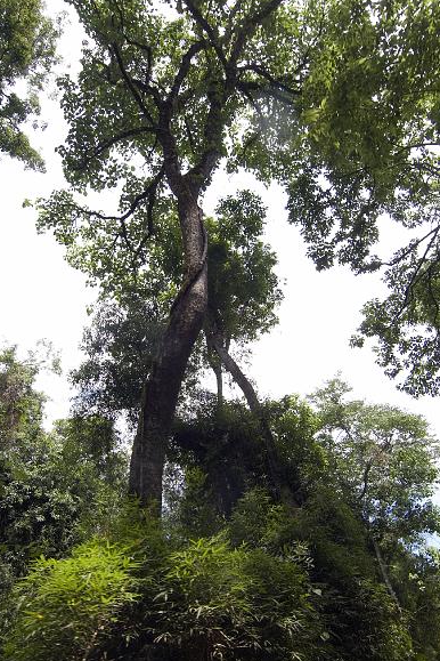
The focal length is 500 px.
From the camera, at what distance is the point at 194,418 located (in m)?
10.9

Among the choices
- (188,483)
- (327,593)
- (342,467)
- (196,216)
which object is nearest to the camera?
(327,593)

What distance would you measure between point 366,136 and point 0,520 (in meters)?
10.2

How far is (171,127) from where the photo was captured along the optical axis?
943 centimetres

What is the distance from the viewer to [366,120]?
16.6 ft

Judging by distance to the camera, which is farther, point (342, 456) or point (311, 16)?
point (342, 456)

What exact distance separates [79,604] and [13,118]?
1035 centimetres

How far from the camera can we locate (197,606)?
277cm

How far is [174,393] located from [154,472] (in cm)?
87

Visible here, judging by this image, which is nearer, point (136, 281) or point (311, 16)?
point (311, 16)

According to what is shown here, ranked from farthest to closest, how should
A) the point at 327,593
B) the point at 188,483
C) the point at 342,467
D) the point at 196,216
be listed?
1. the point at 342,467
2. the point at 188,483
3. the point at 196,216
4. the point at 327,593

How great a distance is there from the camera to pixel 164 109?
24.9 ft

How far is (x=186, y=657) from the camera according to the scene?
2765 mm

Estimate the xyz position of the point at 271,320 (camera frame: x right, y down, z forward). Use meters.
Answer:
(1.39, -0.24, 13.76)

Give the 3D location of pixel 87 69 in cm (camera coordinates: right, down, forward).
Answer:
(-222, -430, 870)

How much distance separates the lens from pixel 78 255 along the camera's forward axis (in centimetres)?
1131

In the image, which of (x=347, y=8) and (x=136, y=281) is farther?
(x=136, y=281)

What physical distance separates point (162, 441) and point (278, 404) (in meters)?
5.95

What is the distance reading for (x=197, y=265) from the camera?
6129 millimetres

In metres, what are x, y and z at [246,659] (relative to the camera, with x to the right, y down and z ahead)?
(0.16, 1.98, 2.88)

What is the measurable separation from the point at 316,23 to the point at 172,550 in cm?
866

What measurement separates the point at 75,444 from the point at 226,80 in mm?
8012

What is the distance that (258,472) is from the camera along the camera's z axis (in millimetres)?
9409
